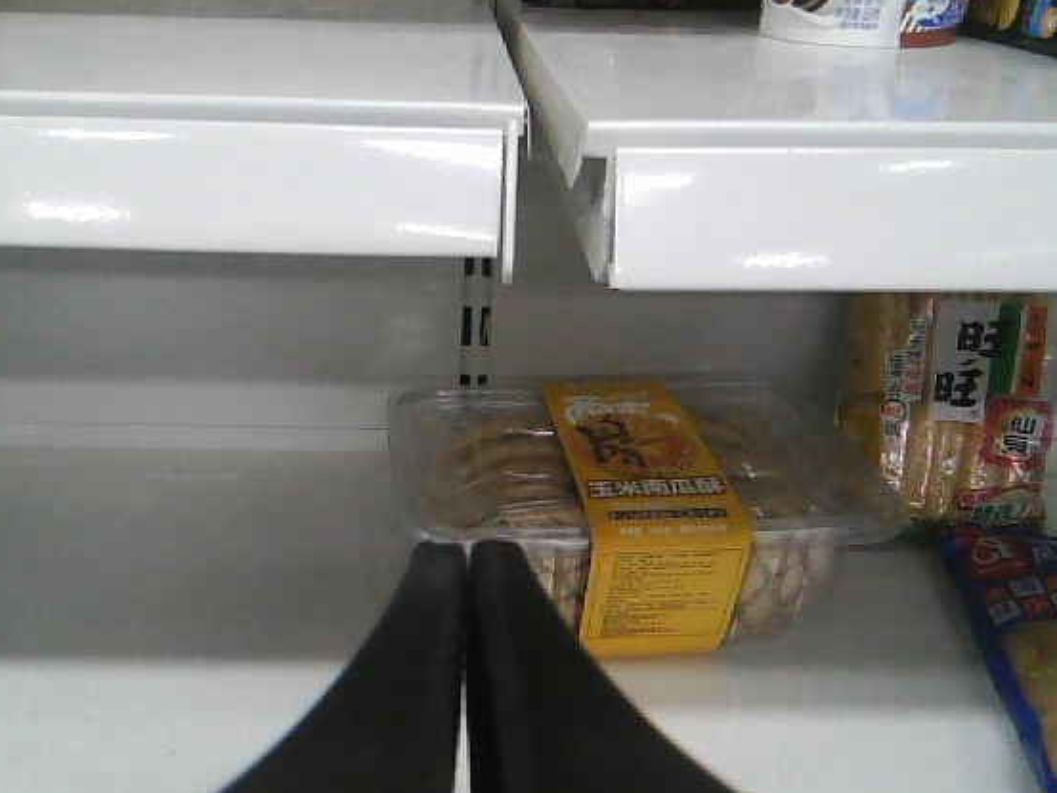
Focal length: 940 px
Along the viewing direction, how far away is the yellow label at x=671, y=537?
41.7 centimetres.
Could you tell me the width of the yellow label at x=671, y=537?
7.1 centimetres.
